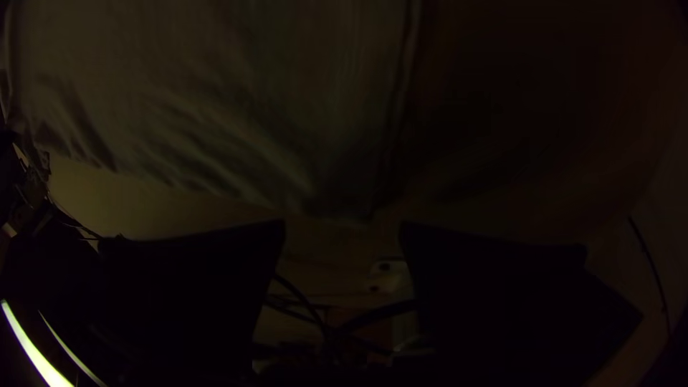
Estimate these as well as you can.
depth of the t-shirt at pixel (216,87)
Measure in centimeters. 8.8 centimeters.
How far is the point at (180,112) from me, looking through this camera? Measure in centimeters. 9.6 centimeters.
What distance separates the point at (484,77) from the camera? Measure in centimeters. 7.8 centimeters.
Where along the depth axis is the point at (382,108), counting from the camera? Measure in centimeters. 9.0 centimeters.
Find the depth of the point at (312,79). Measure in centimeters. 8.4 centimeters.
i need the depth for the point at (211,41)
Measure in centimeters. 7.5 centimeters.
